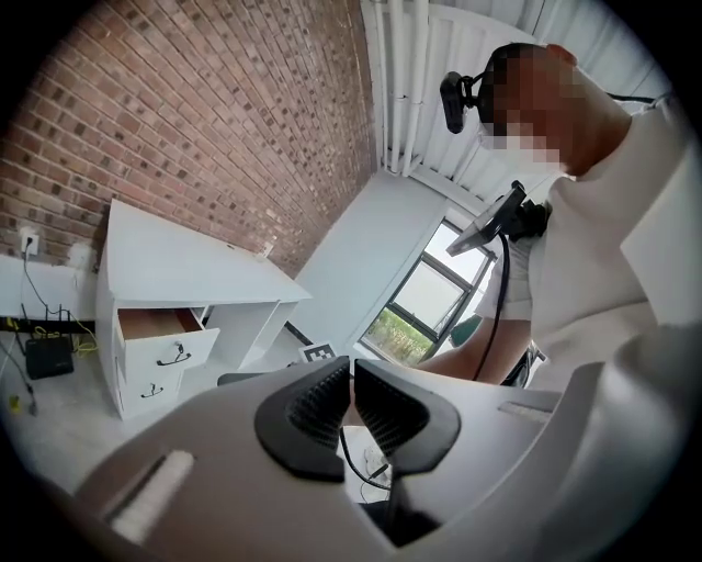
Along the camera's viewing axis, pixel column 362, row 213 is 2.23 m out.
Out of pixel column 296, row 268 and pixel column 329, row 138, the one further from the camera is pixel column 296, row 268.
Looking through the camera, pixel column 398, row 128 is about 1.32 m away.
From the lens, pixel column 442, row 232 is about 2.38 m away.
The camera sees pixel column 432, row 316 at a depth of 2.33 m.
